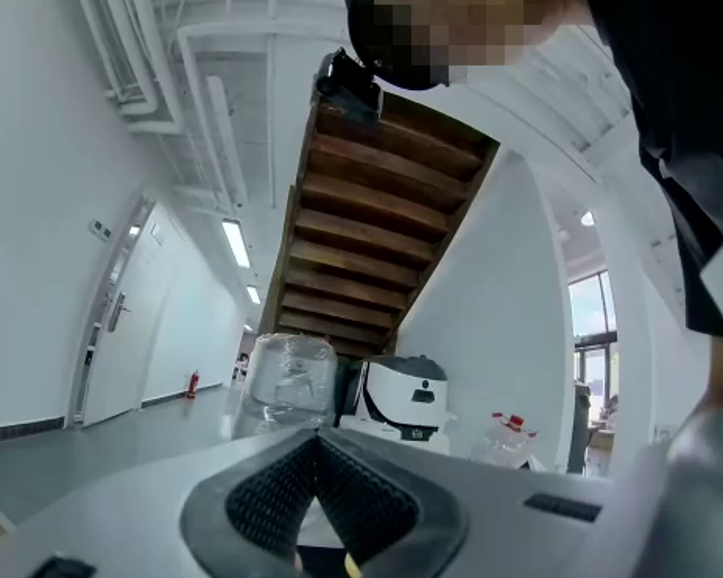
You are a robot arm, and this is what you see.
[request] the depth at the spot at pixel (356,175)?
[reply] 1604 mm
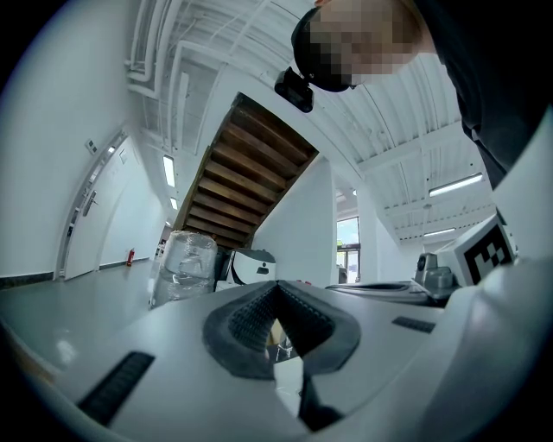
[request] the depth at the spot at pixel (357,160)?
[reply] 1770 mm
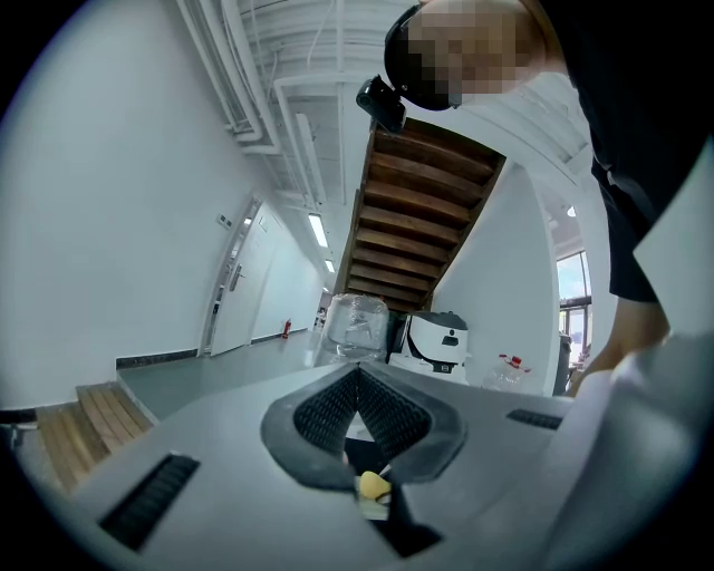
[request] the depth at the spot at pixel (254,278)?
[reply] 2160 mm
